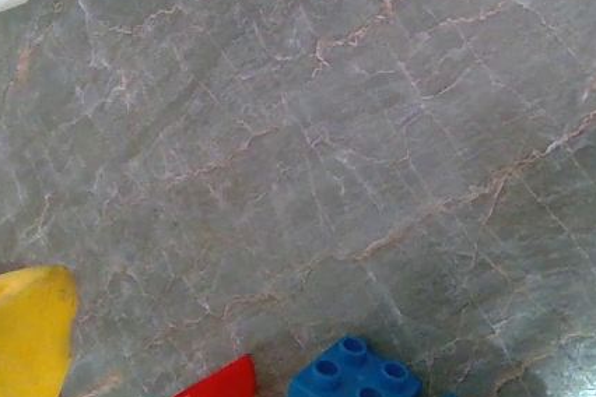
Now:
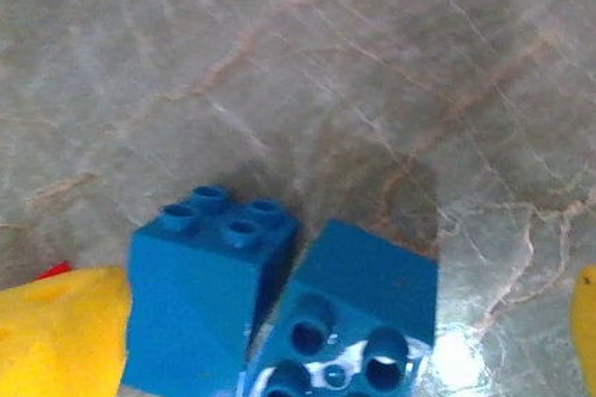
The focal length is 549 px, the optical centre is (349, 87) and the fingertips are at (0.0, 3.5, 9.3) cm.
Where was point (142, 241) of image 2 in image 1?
[296, 387]
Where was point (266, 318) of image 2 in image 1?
out of view
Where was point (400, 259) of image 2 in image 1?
out of view
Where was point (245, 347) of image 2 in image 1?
out of view
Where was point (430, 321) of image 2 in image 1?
out of view
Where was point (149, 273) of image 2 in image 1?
out of view
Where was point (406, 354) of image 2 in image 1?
out of view
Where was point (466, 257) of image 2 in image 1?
out of view
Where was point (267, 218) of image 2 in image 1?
[394, 385]
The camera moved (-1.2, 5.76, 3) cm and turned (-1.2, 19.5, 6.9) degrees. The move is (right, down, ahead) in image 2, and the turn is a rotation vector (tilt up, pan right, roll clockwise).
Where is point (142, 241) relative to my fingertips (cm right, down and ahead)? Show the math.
Match in image 1: (296, 387)
Lens distortion: small
Corrected for the turn = (296, 387) rotated by (1.2, -19.5, -6.9) degrees = (136, 413)
Disparity in y = 413 − 241 = 172 px
Pixels from centre = 413 − 87 = 326 px
Depth = (focal length × move down − pixels from centre × move ahead) ÷ disparity = (549 × 5.76 − 326 × 3) ÷ 172 = (3162.24 − 978) ÷ 172 = 2184.24 ÷ 172 = 12.7 cm
Right of the camera = (x − centre x) × depth ÷ focal length = (142 − 349) × 12.7 ÷ 549 = -4.8 cm
Down from the camera = (y − centre y) × depth ÷ focal length = (241 − 87) × 12.7 ÷ 549 = 3.6 cm
Offset = (right, down, depth) − fingertips = (-4.8, 3.6, 12.7) − (0.0, 3.5, 9.3) = (-4.8, 0.1, 3.4) cm
Between the fingers? no
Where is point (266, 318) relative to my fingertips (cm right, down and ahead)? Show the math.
Match in image 1: out of view, so can't triangulate
Estimated depth ≈ 13.4 cm
Right of the camera = (x − centre x) × depth ÷ focal length = (266 − 349) × 13.4 ÷ 549 = -2.0 cm
Down from the camera = (y − centre y) × depth ÷ focal length = (318 − 87) × 13.4 ÷ 549 = 5.6 cm
Offset = (right, down, depth) − fingertips = (-2.0, 5.6, 13.4) − (0.0, 3.5, 9.3) = (-2.0, 2.1, 4.1) cm
Between the fingers? no
